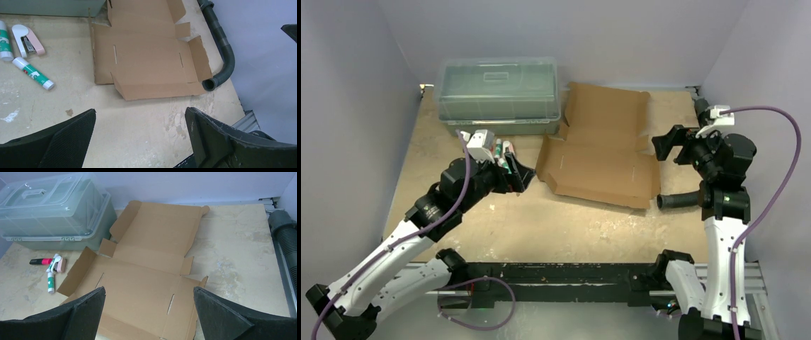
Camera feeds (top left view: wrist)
What's the depth of the pink stapler at (28, 40) in this frame, in m? Answer in JSON. Answer: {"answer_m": 0.317}
can u tell if the pink stapler at (28, 40) is left or right of gripper
Answer in JSON. Answer: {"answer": "left"}
